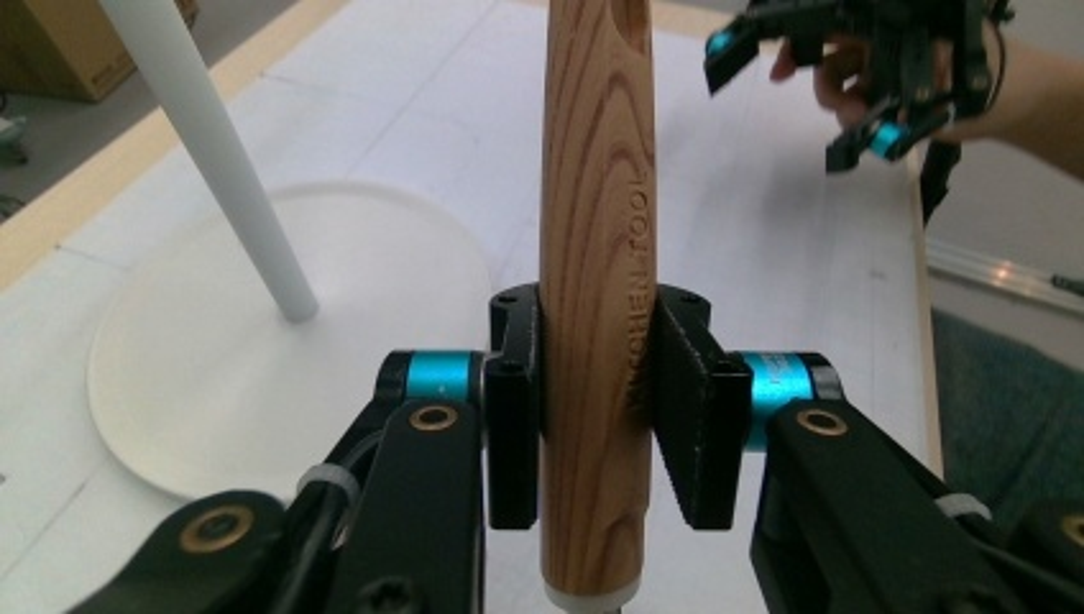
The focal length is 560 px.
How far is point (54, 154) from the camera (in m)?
1.314
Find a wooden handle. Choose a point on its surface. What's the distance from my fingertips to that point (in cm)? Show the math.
Where the fingertips would meet: pixel (589, 344), depth ≈ 11.4 cm
Wooden handle: pixel (596, 287), depth ≈ 7.8 cm
Forward = object depth - fingertip depth = 7.8 - 11.4 = -3.6 cm
Right of the fingertips ≈ -0.2 cm
Down from the fingertips ≈ -1.0 cm
Total distance = √(forward² + right² + down²) = √((-3.6)² + (-0.2)² + (-1.0)²) = 3.7 cm
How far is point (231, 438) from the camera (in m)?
0.256
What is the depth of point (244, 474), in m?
0.246
